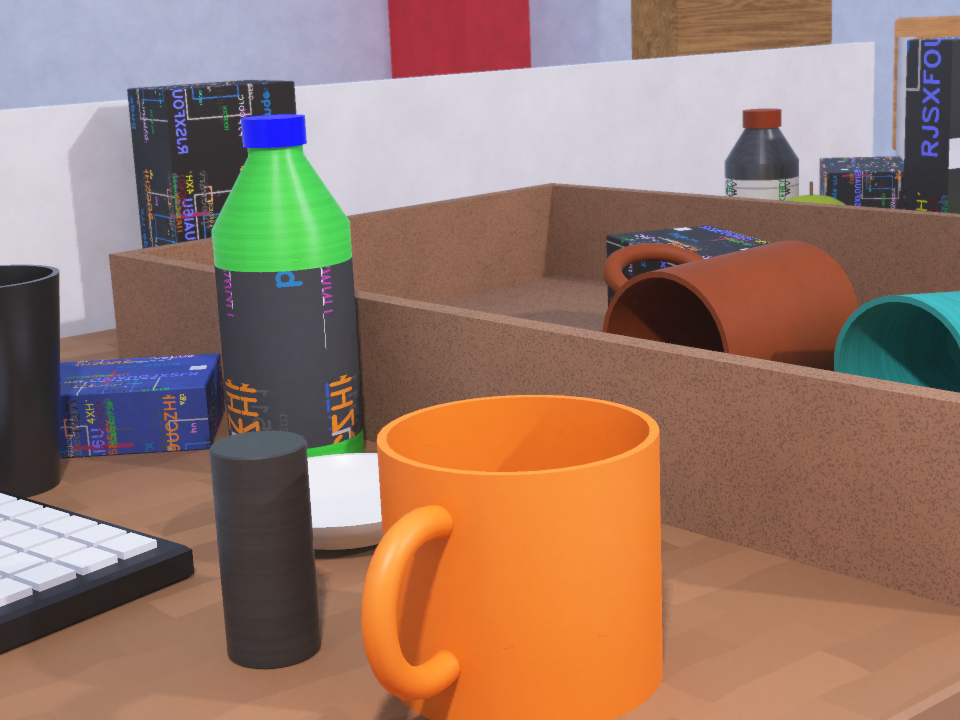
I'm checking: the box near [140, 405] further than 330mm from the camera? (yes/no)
yes
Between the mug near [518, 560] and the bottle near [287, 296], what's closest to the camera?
the mug
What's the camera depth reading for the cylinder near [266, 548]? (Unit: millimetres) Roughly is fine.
approximately 489mm
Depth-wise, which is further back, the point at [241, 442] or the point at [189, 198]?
the point at [189, 198]
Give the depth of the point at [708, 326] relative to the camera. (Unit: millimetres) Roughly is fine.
approximately 817mm
